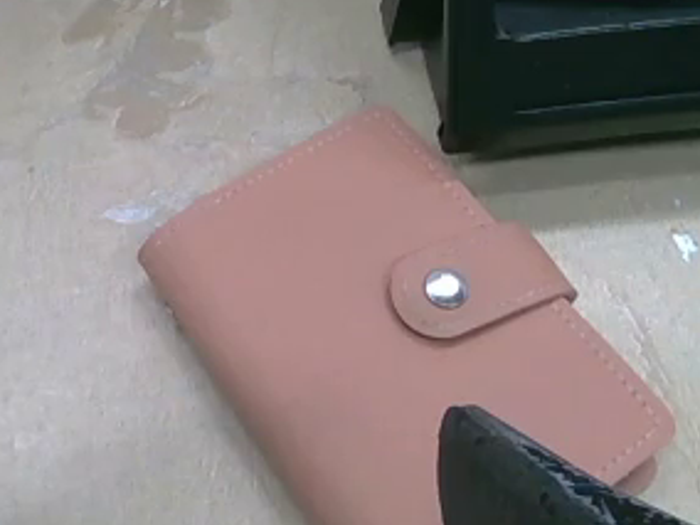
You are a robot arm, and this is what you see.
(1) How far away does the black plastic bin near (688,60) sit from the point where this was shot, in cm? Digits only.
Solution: 23.8
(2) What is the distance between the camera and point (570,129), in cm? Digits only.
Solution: 23.9
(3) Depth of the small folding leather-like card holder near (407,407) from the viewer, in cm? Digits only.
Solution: 21.0
